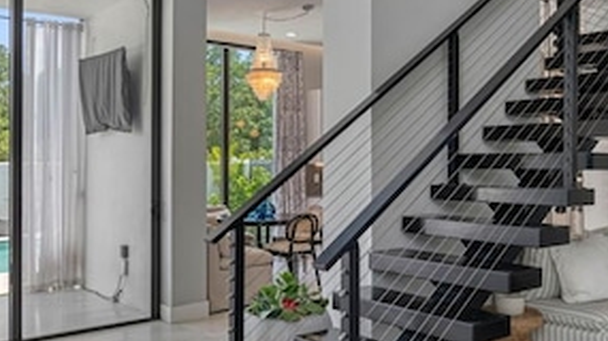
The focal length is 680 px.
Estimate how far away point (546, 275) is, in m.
4.18
